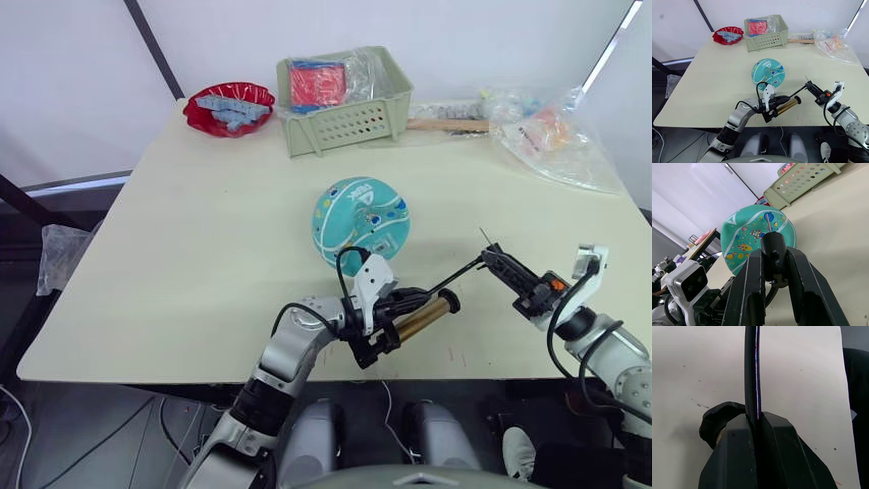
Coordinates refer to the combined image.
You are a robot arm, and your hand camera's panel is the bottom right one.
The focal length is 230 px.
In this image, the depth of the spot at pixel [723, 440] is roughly 2.8 inches.
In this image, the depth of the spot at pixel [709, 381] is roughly 9.4 inches.
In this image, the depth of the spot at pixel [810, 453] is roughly 2.8 inches.
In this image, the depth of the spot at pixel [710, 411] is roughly 5.7 inches.
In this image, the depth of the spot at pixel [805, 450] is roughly 2.8 inches.
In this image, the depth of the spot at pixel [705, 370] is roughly 9.9 inches.
